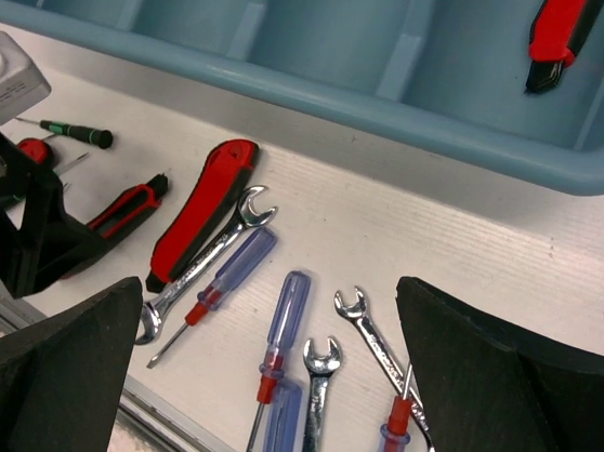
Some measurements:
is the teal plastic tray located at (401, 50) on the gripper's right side Yes.
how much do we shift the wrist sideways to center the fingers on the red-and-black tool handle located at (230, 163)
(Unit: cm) Left 3.1 centimetres.
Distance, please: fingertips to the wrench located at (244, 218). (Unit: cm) 20.7 centimetres.
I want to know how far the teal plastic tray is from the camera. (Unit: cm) 27.7 centimetres.
